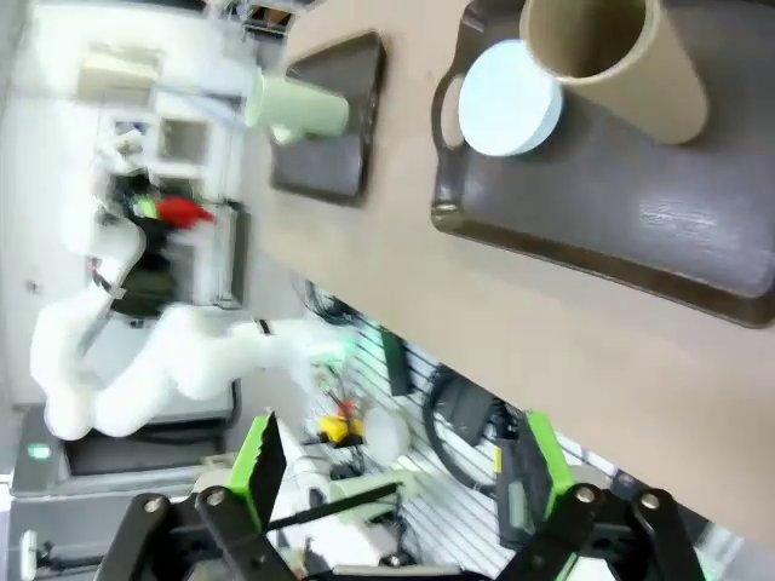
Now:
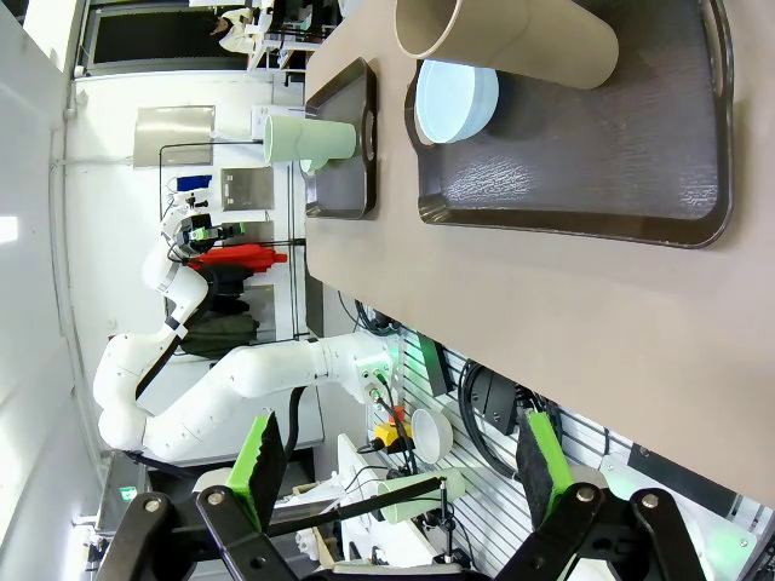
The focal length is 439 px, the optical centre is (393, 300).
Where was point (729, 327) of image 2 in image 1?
[758, 397]
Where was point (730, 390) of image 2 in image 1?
[747, 450]
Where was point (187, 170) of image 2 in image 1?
[125, 114]
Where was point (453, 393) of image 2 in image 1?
[414, 397]
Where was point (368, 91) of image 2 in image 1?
[377, 69]
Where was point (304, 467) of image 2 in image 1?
[212, 437]
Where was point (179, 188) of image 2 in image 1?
[116, 132]
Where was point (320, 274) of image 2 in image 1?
[281, 254]
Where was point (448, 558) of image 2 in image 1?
[396, 560]
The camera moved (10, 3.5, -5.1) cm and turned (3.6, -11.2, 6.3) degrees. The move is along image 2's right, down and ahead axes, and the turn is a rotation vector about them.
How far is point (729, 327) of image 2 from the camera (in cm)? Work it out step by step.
Same point in image 1: (758, 397)
Lens distortion: too large to triangulate
Depth by eye ≈ 23.2 cm
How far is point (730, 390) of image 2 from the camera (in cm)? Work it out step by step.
Same point in image 1: (747, 450)
Lens distortion: too large to triangulate
Depth by eye ≈ 23.2 cm
